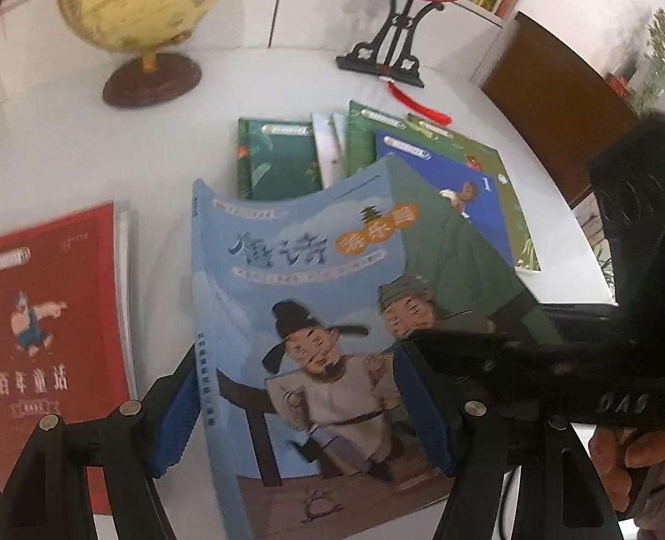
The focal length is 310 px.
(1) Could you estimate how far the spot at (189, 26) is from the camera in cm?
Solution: Approximately 22.2 centimeters.
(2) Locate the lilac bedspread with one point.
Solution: Not visible.
